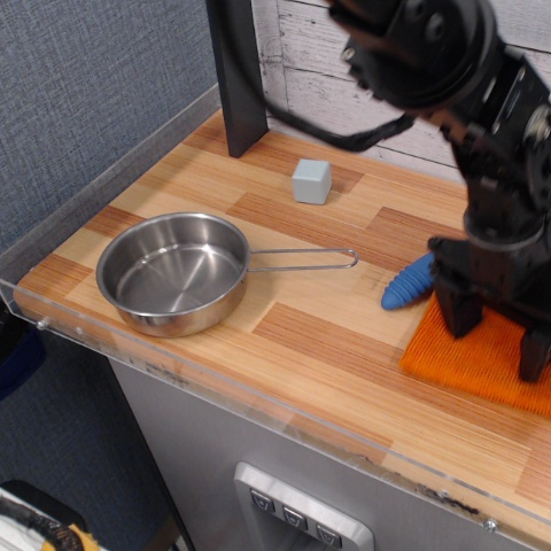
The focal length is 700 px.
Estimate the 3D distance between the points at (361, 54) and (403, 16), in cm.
5.4
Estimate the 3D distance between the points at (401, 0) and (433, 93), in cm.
3.8
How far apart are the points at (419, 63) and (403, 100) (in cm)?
1.9
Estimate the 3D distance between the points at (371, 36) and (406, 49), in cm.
1.2
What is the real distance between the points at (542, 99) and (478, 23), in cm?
7.4
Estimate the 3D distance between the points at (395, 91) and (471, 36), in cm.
3.4
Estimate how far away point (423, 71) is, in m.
0.225
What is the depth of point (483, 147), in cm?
28.5
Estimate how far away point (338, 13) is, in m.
0.212
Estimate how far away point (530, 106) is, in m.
0.283
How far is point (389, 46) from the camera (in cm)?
21.5
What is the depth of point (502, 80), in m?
0.269
